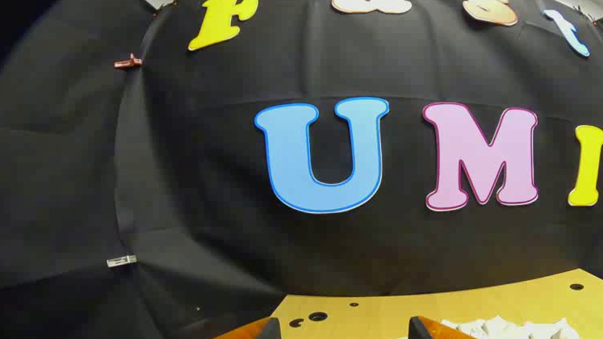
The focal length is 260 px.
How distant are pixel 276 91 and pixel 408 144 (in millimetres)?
373

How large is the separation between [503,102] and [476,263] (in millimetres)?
529

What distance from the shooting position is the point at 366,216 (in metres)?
0.639

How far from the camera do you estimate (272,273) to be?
2.378 ft

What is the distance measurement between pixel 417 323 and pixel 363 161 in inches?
21.07

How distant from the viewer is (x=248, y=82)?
2.239 feet

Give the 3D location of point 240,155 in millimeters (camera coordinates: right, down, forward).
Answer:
(-167, -46, 689)

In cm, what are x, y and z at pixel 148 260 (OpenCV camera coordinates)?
(-47.3, 27.7, 63.2)

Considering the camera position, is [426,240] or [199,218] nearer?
[426,240]

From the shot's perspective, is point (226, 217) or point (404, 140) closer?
point (404, 140)

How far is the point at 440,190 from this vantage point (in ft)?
1.881

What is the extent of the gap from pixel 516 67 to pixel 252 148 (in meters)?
0.800

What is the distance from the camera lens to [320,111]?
25.22 inches

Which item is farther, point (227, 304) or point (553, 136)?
point (227, 304)

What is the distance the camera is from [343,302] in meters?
0.667

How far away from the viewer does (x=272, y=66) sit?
67.1 centimetres

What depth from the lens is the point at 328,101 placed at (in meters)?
0.636

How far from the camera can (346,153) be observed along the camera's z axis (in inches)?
24.81

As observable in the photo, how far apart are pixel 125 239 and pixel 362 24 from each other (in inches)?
38.01

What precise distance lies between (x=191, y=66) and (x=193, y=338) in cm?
96.3

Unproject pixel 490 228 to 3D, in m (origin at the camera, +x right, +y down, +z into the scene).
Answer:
(0.506, 0.167, 0.544)
